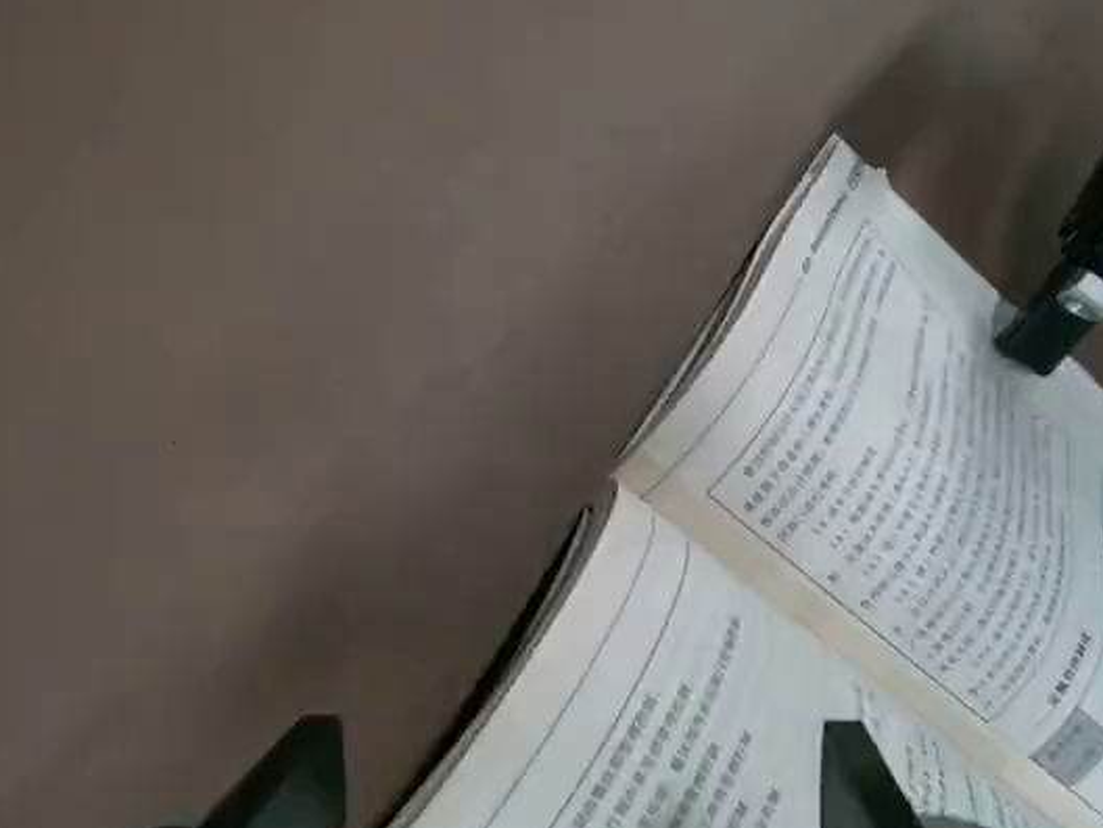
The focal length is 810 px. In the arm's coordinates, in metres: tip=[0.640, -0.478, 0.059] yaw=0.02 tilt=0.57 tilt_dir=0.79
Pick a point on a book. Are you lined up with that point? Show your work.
Book: pixel (880, 525)
Where the gripper would land: (557, 727)
Error right in the image ≈ 0.103 m
Error up in the image ≈ 0.053 m
Image right, in the arm's axes = (cos(yaw), sin(yaw)) = (cos(0.02), sin(0.02)) = (1.000, 0.020)
Image up, in the arm's axes = (-sin(yaw), cos(yaw)) = (-0.020, 1.000)
Move = error right × image right + error up × image up = 0.103 × (1.000, 0.020) + 0.053 × (-0.020, 1.000) = (0.102, 0.055) m
New position = tip + move = (0.640, -0.478) + (0.102, 0.055) = (0.742, -0.423) m
Length of the move = √(0.102² + 0.055²) = 0.116 m
Lined up (within 0.02 m)? 0.116 ≥ 0.02, so no
